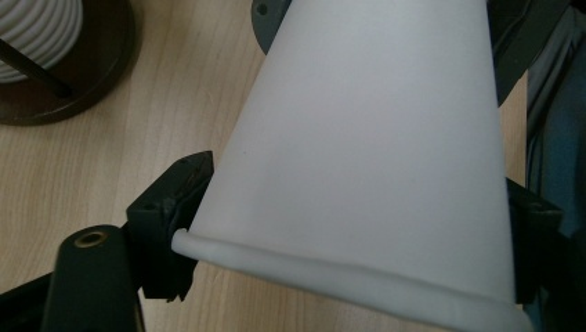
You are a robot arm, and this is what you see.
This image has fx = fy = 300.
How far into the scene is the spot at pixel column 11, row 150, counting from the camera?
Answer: 6.0 inches
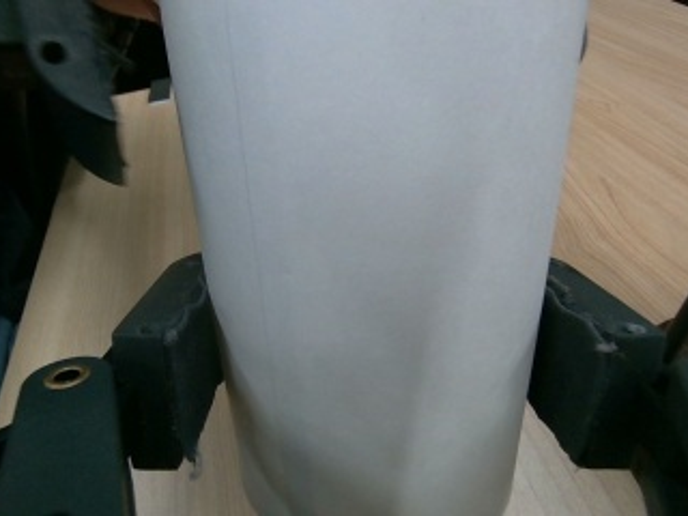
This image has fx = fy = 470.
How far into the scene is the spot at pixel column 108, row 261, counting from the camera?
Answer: 10.9 inches
